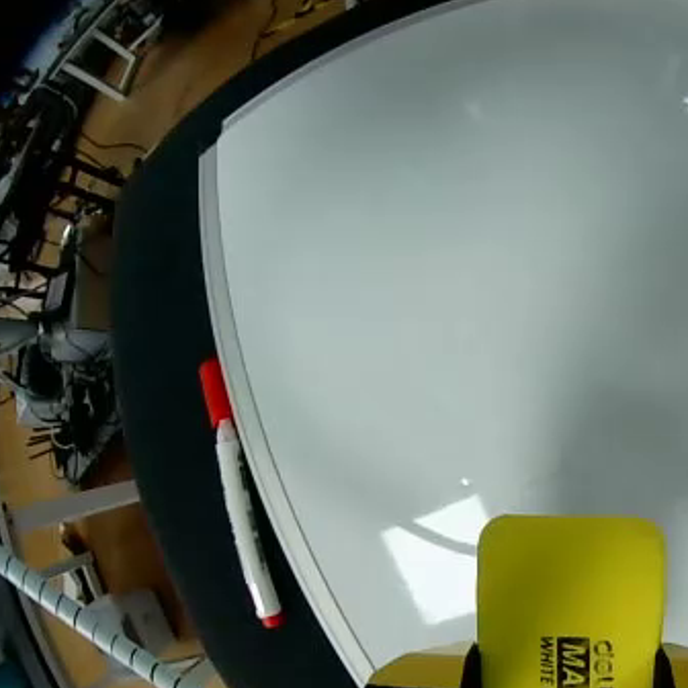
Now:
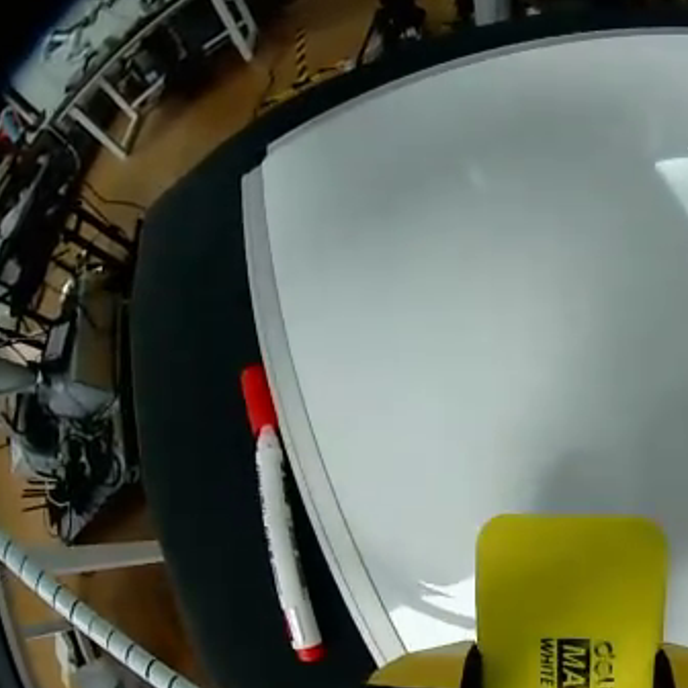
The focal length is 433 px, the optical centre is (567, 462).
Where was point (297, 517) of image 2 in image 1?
[255, 502]
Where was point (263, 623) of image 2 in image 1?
[233, 592]
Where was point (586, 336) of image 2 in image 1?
[513, 338]
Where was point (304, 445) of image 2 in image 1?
[257, 441]
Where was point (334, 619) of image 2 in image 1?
[290, 593]
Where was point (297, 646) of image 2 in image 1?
[261, 614]
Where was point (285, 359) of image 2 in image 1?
[236, 355]
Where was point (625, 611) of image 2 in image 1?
moved
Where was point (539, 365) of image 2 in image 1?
[463, 368]
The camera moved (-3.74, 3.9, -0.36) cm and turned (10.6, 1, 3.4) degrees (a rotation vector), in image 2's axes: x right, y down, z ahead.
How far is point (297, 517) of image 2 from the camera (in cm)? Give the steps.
In image 1: (255, 502)
Lens distortion: too large to triangulate
Estimated depth ≈ 18.0 cm
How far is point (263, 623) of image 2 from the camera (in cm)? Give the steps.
In image 1: (233, 592)
Lens distortion: too large to triangulate
Estimated depth ≈ 17.4 cm
